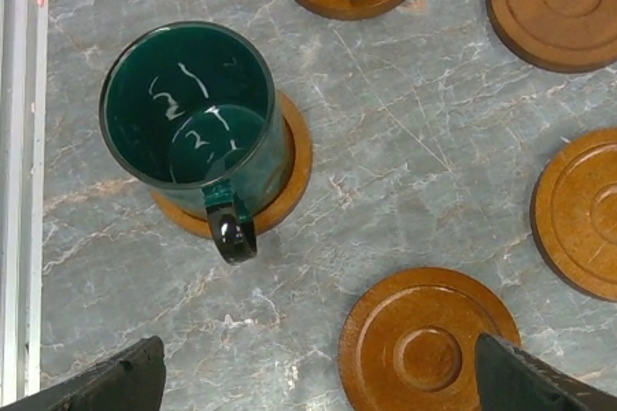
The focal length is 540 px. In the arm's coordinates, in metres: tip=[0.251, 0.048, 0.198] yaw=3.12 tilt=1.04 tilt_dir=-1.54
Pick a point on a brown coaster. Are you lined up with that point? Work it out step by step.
Brown coaster: pixel (406, 348)
Where the gripper would land if lowered straight down: (346, 364)
Offset right in the picture ≈ 0.036 m
Offset up in the picture ≈ 0.010 m
Picture right, in the arm's axes = (cos(yaw), sin(yaw)) = (cos(3.12), sin(3.12)) = (-1.000, 0.022)
Picture up, in the arm's axes = (-sin(yaw), cos(yaw)) = (-0.022, -1.000)
Move = offset right · picture right + offset up · picture up = 0.036 · (-1.000, 0.022) + 0.010 · (-0.022, -1.000) = (-0.036, -0.009) m
Goal = tip + move = (0.251, 0.048) + (-0.036, -0.009) = (0.215, 0.039) m
Length of the move = √((-0.036)² + (-0.009)²) = 0.037 m
Lined up (within 0.02 m)? 0.037 ≥ 0.02, so no
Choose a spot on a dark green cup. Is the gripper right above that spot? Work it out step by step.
Dark green cup: pixel (189, 104)
Where the gripper would land if lowered straight down: (346, 364)
Offset right in the picture ≈ -0.093 m
Offset up in the picture ≈ 0.158 m
Picture right, in the arm's axes = (cos(yaw), sin(yaw)) = (cos(3.12), sin(3.12)) = (-1.000, 0.022)
Picture up, in the arm's axes = (-sin(yaw), cos(yaw)) = (-0.022, -1.000)
Move = offset right · picture right + offset up · picture up = -0.093 · (-1.000, 0.022) + 0.158 · (-0.022, -1.000) = (0.090, -0.160) m
Goal = tip + move = (0.251, 0.048) + (0.090, -0.160) = (0.341, -0.112) m
Length of the move = √(0.090² + (-0.160)²) = 0.184 m
Lined up (within 0.02 m)? 0.184 ≥ 0.02, so no
